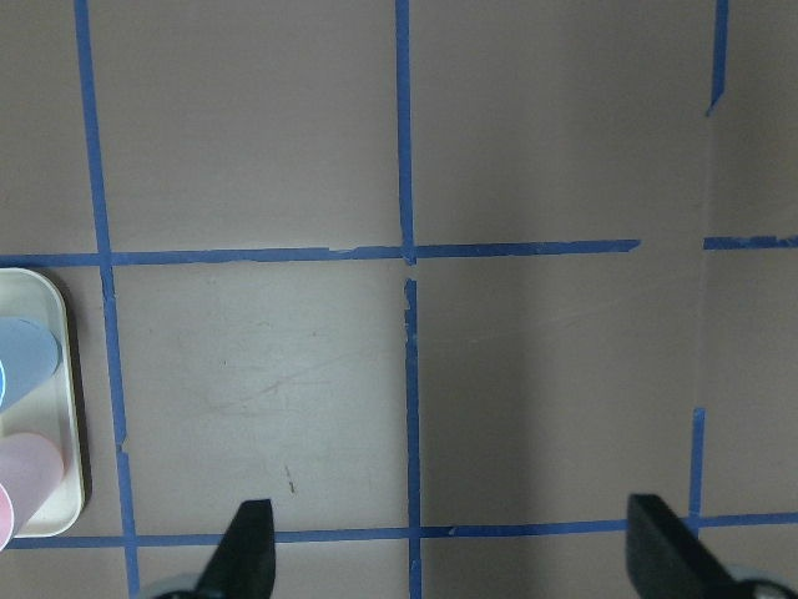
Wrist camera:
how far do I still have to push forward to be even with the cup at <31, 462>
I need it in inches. 10.6 in
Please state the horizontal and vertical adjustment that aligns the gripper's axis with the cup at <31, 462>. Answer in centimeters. Left 29.5 cm, down 9.4 cm
